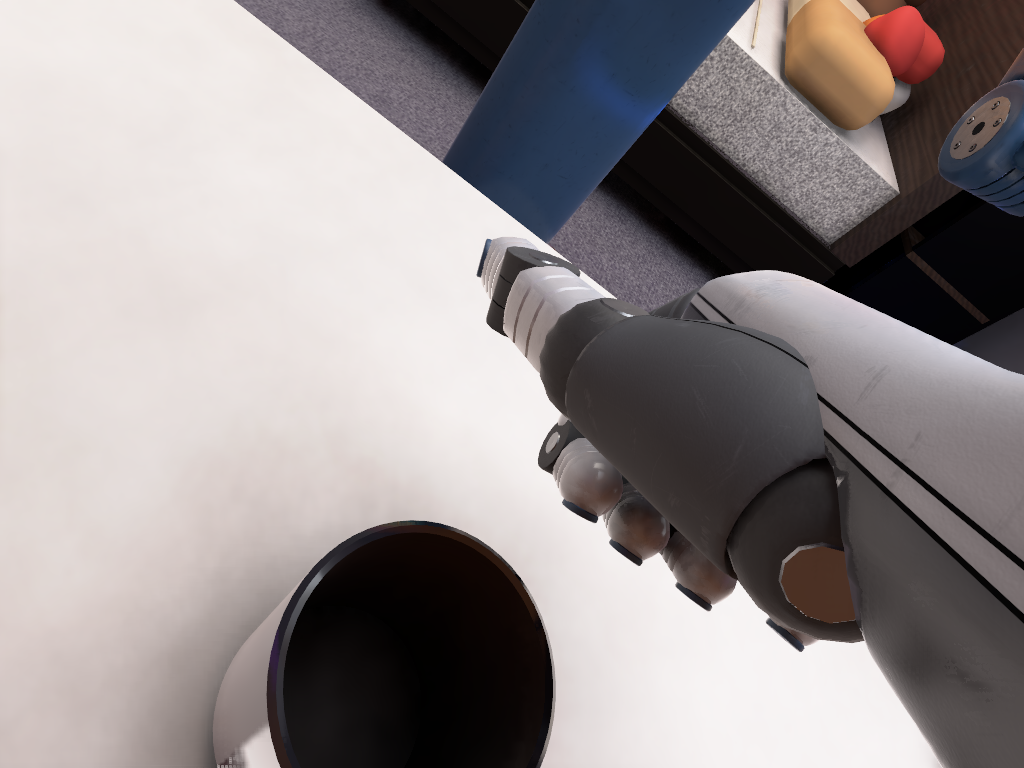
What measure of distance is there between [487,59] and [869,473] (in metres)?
2.122

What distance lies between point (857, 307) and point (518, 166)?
90.2cm

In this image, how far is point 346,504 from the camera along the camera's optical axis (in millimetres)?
298

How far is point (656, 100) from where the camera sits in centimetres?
93.5

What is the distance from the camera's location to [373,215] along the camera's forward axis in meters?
0.407

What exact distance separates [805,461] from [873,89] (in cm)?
204.7

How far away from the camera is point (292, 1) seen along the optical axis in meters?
1.793

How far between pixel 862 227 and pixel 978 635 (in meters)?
2.179

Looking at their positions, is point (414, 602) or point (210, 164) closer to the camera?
point (414, 602)

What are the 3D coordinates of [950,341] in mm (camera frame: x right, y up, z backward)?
(1693, 164, -2369)

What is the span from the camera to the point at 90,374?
267 mm

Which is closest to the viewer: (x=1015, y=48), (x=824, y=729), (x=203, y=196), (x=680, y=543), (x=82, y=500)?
(x=680, y=543)

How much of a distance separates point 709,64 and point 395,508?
1883mm

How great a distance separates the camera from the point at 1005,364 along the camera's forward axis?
234.4 centimetres

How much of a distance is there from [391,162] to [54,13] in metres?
0.205

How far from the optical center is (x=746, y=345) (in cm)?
11.4

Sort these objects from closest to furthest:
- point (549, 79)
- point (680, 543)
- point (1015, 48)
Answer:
point (680, 543) → point (549, 79) → point (1015, 48)

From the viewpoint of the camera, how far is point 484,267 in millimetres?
214

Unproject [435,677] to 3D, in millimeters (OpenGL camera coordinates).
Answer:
(-32, -123, -257)

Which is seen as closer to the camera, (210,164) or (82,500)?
(82,500)

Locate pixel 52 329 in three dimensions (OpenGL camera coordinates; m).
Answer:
(-0.201, 0.024, -0.268)

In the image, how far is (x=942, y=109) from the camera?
193.4 cm

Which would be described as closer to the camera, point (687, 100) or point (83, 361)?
point (83, 361)
